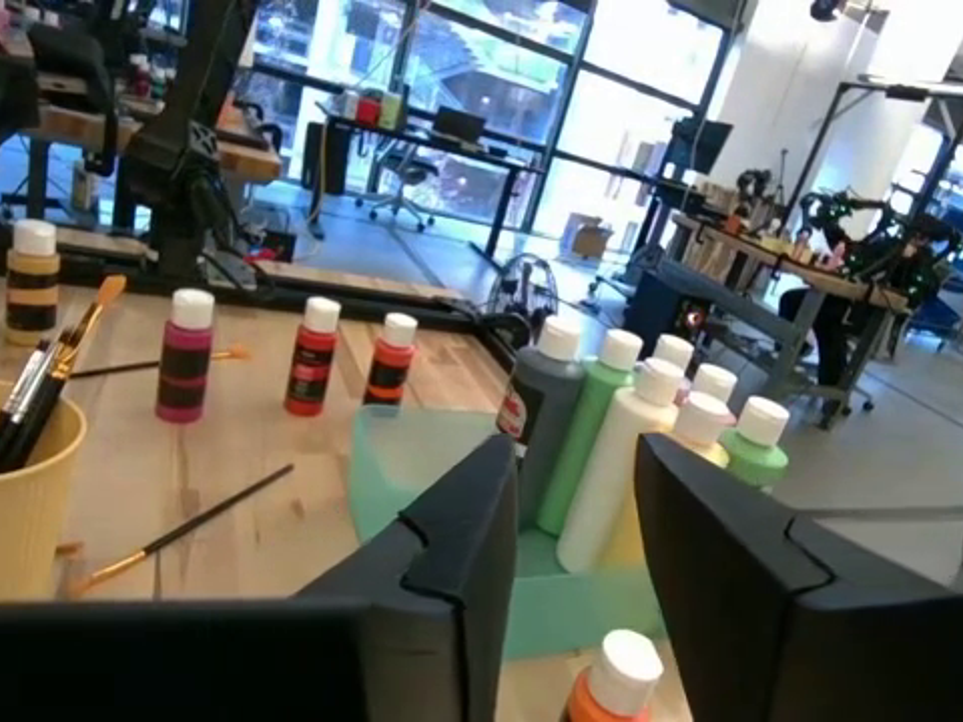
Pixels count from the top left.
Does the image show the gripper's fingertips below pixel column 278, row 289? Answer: yes
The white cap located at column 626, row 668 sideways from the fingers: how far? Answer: 0.029 m right
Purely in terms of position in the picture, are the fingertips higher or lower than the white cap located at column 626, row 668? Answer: higher
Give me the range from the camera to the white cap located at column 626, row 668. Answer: about 0.261 m
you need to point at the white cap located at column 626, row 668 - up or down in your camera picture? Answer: down
